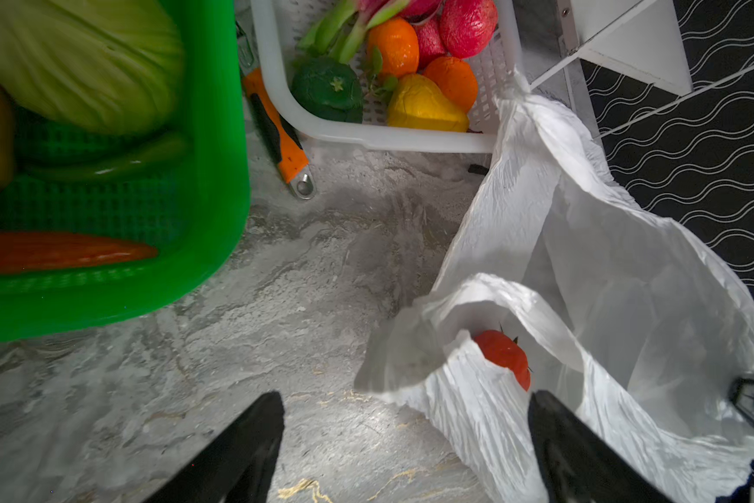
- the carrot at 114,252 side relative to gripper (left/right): left
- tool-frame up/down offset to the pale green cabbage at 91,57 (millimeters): up by 102
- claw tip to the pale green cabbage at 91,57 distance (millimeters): 243
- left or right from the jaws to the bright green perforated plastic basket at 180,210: left
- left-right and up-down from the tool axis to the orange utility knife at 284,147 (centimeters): left by 11.1 / up by 4.1
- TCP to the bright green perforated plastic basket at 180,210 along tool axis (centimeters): 15.7
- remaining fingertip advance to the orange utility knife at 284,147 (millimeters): 218
